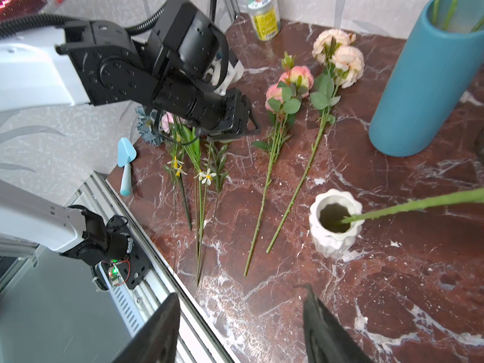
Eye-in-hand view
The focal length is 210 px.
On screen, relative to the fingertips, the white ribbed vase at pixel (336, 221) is higher.
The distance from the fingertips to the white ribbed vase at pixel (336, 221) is 19.4 centimetres.
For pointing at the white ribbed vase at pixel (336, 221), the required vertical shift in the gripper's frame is down.
